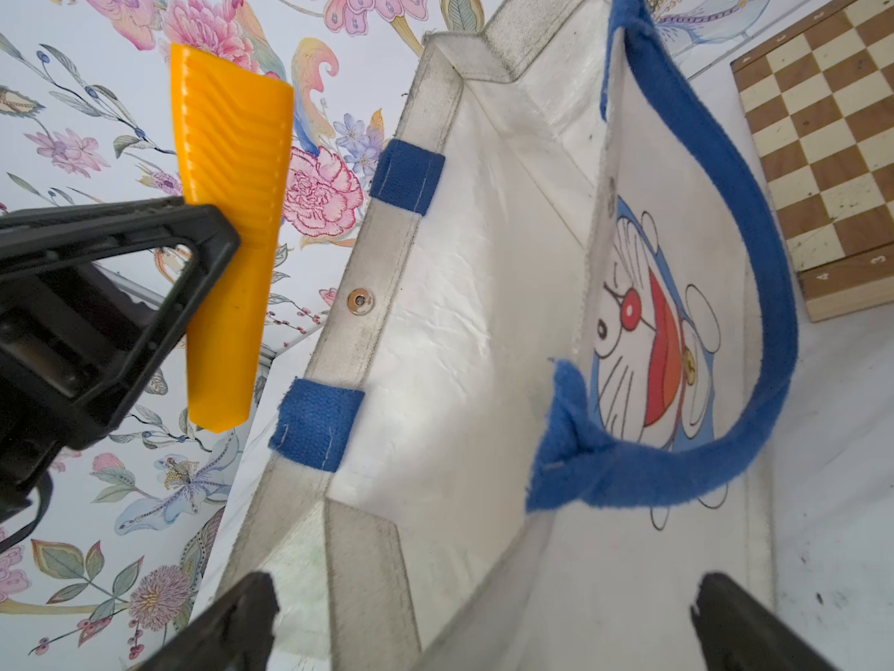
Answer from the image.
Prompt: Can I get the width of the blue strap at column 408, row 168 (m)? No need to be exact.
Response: About 0.04 m

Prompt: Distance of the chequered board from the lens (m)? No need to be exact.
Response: About 0.26 m

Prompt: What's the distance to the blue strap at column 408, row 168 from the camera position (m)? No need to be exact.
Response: About 0.26 m

